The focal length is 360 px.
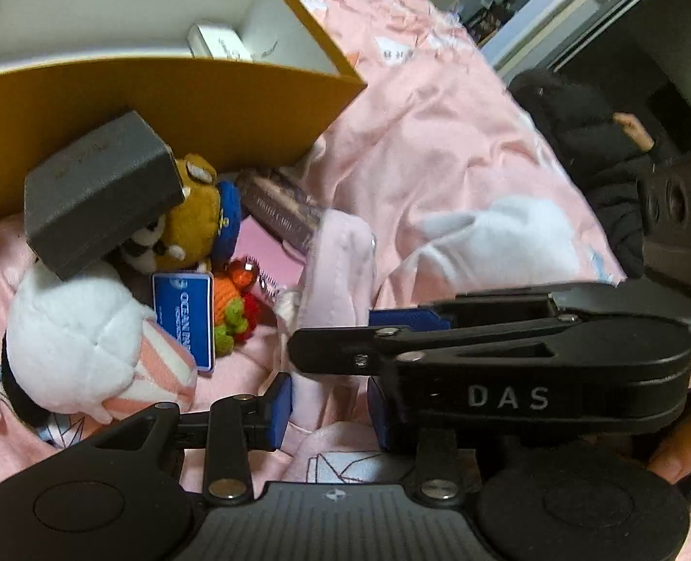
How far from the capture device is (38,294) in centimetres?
12.2

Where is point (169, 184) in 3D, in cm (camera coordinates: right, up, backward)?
(-7.6, 4.3, -14.0)

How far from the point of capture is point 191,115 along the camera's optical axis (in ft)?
0.647

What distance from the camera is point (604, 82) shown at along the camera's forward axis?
137.9 cm

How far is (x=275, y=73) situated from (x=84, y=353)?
194mm

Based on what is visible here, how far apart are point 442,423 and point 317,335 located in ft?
0.208

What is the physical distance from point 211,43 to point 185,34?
0.057 metres

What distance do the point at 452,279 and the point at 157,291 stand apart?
0.672ft

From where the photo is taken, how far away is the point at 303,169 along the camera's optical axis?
328 millimetres

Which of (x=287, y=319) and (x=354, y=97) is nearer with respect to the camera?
(x=287, y=319)

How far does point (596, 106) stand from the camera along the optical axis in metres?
0.520

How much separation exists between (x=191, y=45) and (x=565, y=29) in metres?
2.240

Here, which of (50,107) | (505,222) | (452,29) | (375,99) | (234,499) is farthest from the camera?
(452,29)

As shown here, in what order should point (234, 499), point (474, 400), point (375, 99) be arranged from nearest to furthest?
point (234, 499) → point (474, 400) → point (375, 99)

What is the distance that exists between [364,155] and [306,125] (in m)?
0.067

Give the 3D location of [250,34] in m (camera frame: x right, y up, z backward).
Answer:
(-0.106, 0.286, -0.337)

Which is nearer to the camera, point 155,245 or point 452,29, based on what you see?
point 155,245

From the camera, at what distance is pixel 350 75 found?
0.897 ft

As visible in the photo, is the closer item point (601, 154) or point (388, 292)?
point (388, 292)

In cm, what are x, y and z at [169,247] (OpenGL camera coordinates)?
(-9.4, 1.9, -17.7)

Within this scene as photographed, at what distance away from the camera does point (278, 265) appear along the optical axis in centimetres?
27.1

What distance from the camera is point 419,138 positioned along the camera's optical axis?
1.022 ft

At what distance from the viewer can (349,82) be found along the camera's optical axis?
0.248 meters
